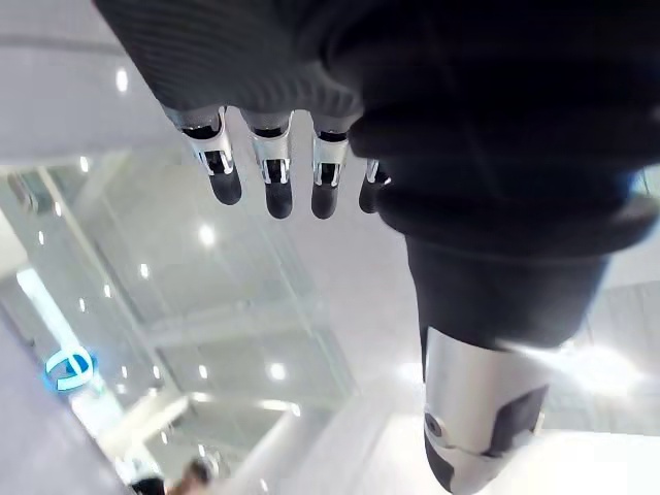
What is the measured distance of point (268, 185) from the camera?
177 mm

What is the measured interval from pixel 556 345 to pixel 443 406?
0.108 feet

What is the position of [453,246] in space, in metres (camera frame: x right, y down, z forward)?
(0.022, -0.002, 0.058)

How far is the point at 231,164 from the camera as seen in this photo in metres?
0.15

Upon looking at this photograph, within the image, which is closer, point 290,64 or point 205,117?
point 290,64

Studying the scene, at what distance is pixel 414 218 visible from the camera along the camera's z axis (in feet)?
0.20

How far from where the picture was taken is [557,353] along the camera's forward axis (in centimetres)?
7.0

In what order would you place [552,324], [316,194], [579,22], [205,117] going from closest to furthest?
[579,22], [552,324], [205,117], [316,194]

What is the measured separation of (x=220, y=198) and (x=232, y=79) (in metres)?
0.11

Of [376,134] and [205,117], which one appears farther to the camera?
[205,117]

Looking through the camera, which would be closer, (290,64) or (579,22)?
(579,22)

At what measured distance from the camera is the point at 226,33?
0.06 metres

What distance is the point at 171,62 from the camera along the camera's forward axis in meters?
0.07

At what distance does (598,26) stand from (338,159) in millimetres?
128

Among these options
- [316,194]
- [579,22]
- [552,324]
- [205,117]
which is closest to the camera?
[579,22]

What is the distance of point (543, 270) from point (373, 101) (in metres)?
0.04

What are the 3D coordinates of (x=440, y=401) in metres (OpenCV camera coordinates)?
(0.028, 0.039, 0.084)

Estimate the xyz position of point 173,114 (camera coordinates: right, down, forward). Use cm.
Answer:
(-5.0, -4.4, 9.6)

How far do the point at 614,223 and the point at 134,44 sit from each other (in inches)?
3.85

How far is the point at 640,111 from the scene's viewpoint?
4.1 centimetres

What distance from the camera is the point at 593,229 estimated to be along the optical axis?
4.8 centimetres

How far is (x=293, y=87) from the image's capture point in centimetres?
7.0
